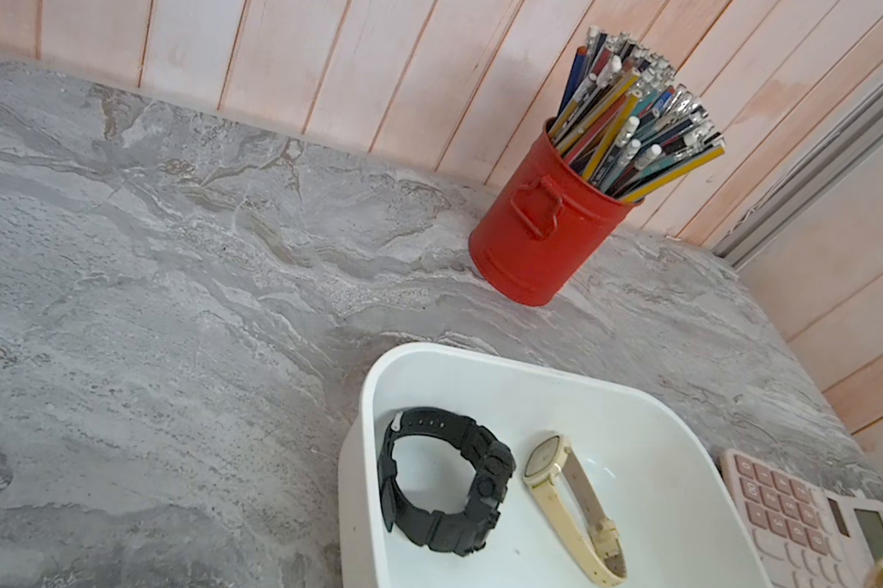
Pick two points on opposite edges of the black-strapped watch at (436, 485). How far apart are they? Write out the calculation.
Real span ≈ 7.0 cm
Edges: (417, 544), (461, 416)
Apparent span = √((461 - 417)² + (544 - 416)²) = 135 px
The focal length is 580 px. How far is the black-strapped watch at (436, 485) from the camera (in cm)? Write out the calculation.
Depth = focal length × real span / apparent span = 580 × 7.0 / 135 = 30.1 cm
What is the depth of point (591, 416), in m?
0.365
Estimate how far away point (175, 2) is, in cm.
42.5
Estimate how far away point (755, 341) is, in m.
0.645
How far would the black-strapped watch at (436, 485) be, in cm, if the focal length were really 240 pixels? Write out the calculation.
Depth = focal length × real span / apparent span = 240 × 7.0 / 135 = 12.4 cm
